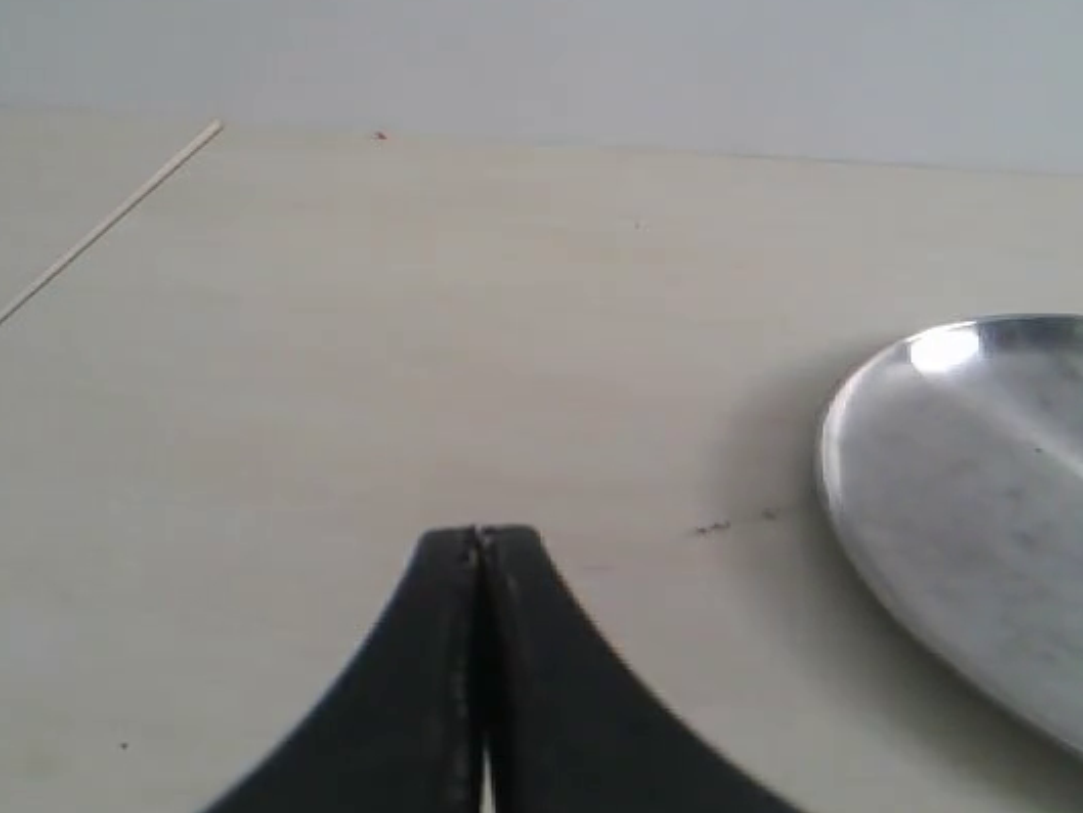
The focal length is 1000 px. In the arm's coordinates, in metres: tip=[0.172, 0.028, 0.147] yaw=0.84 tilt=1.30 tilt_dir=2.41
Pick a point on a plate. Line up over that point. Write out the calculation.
Plate: pixel (971, 445)
Where the gripper would land: below the picture
Gap right in the picture ~ 0.203 m
Gap up in the picture ~ 0.226 m
Picture right, in the arm's axes = (cos(yaw), sin(yaw)) = (cos(0.84), sin(0.84)) = (0.667, 0.745)
Picture up, in the arm's axes = (-sin(yaw), cos(yaw)) = (-0.745, 0.667)
Move = gap right * picture right + gap up * picture up = 0.203 * (0.667, 0.745) + 0.226 * (-0.745, 0.667) = (-0.033, 0.302) m
Target = tip + move = (0.172, 0.028) + (-0.033, 0.302) = (0.139, 0.330) m
Distance to move = sqrt((-0.033)**2 + 0.302**2) = 0.304 m
Lined up before moving (within 0.02 m)? 0.304 >= 0.02, so no
